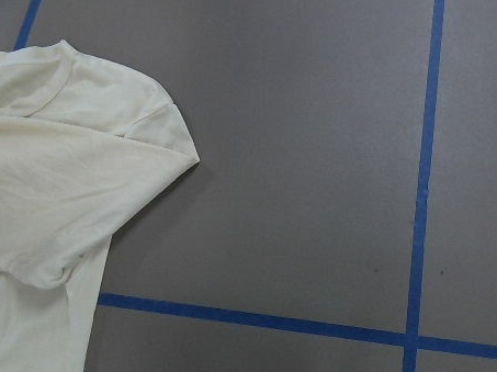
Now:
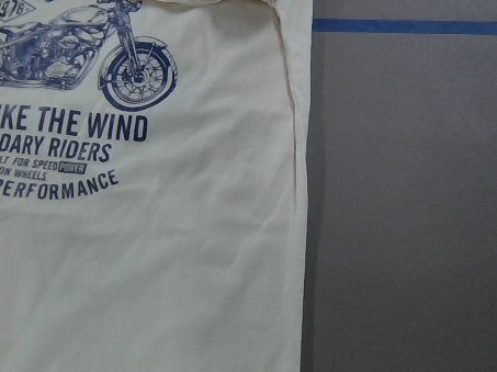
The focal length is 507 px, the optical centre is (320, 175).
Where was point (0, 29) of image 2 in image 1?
out of view
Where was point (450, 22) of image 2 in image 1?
[211, 310]
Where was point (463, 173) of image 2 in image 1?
out of view
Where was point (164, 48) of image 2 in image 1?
out of view
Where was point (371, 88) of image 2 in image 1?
[135, 367]
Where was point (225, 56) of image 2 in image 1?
[21, 325]
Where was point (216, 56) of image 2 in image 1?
[14, 324]
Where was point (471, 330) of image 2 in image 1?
out of view
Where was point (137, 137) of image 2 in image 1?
out of view
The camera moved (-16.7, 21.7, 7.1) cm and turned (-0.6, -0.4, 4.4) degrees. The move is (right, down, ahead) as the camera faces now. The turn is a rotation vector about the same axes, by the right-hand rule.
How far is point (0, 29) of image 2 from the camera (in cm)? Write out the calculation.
Same point in image 1: out of view, so can't triangulate
Depth by eye ≈ 36.0 cm
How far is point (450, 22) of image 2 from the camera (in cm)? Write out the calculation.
Same point in image 1: (211, 310)
Lens distortion: small
With the camera's turn undone = (211, 310) rotated by (0.6, 0.4, -4.4) degrees = (225, 312)
Parallax in y = 312 - 22 = 290 px
Pixels from centre = 312 - 175 = 137 px
Depth = (focal length × move down - pixels from centre × move ahead) / parallax = (507 × 21.7 - 137 × 7.1) / 290 = (11001.9 - 972.7) / 290 = 10029.2 / 290 = 34.6 cm
